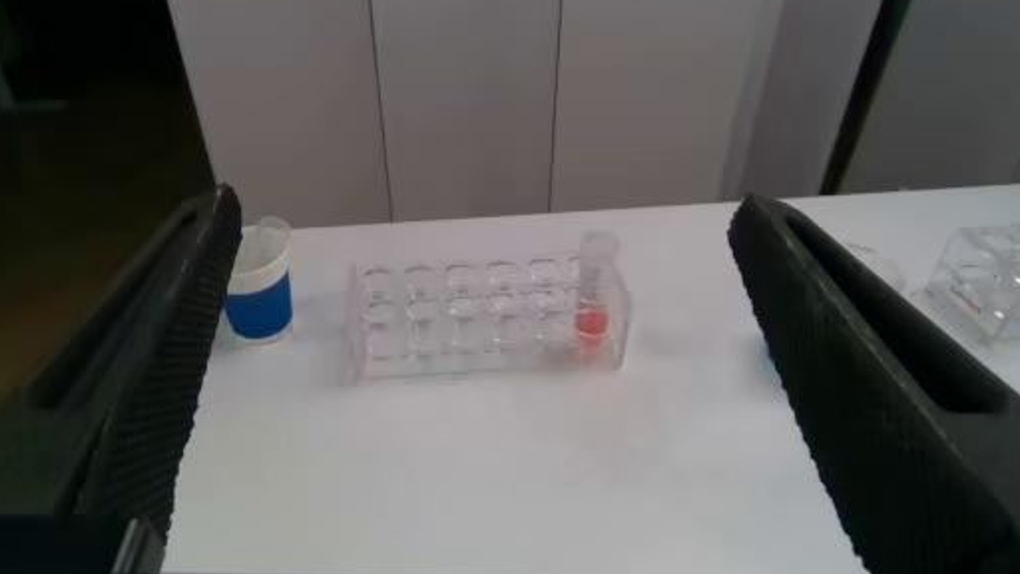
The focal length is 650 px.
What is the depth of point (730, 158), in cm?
126.0
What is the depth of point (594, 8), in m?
1.27
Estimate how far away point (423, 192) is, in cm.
158.3
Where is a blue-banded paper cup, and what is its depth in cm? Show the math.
Pixel: (257, 301)
Endpoints: (258, 222), (258, 343)
Apparent span = 343 − 222 = 121 px
Actual span ≈ 11.4 cm
Distance = focal length × actual span ÷ apparent span = 650 × 11.4 ÷ 121 = 61.2 cm
